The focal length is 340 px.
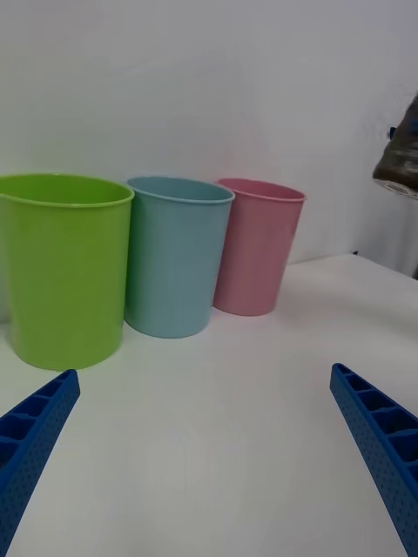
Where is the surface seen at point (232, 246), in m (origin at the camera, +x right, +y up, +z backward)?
(0.042, 0.057, -0.585)

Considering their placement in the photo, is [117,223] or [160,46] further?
[160,46]

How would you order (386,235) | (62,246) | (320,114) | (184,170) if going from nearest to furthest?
(62,246), (184,170), (320,114), (386,235)

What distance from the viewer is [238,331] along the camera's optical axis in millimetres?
587

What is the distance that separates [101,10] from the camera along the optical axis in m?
0.439

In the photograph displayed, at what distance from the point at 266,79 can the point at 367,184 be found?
1.667ft

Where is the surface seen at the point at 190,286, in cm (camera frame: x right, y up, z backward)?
(-2.6, -0.9, -50.6)

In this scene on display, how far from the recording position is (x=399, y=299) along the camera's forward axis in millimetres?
793

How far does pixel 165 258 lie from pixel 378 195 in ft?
2.793

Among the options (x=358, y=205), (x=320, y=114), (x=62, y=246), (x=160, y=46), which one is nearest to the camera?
(x=62, y=246)

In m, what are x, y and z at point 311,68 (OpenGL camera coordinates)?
(0.210, 0.431, -0.688)

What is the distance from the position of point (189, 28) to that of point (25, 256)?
419 mm

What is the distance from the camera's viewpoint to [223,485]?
1.086 feet

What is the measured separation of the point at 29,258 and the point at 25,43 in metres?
0.266

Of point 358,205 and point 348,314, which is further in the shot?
point 358,205

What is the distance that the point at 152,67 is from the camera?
506 millimetres

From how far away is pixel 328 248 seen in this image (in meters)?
0.991

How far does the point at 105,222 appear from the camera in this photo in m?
0.385

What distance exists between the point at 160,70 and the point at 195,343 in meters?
0.420

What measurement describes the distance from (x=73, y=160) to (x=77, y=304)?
224 mm

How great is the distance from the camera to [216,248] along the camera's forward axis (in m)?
0.508

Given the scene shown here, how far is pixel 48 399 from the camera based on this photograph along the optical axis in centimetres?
13.0

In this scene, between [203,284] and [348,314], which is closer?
[203,284]
